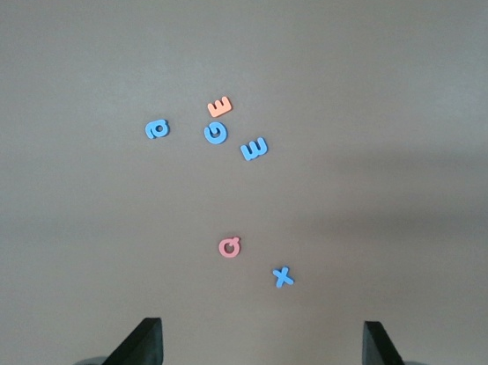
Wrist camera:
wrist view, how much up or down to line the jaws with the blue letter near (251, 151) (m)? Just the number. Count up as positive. 0.117
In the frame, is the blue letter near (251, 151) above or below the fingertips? above
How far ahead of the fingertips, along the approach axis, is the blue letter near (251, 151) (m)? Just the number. 0.365
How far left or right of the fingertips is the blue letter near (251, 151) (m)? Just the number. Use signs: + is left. 0.041
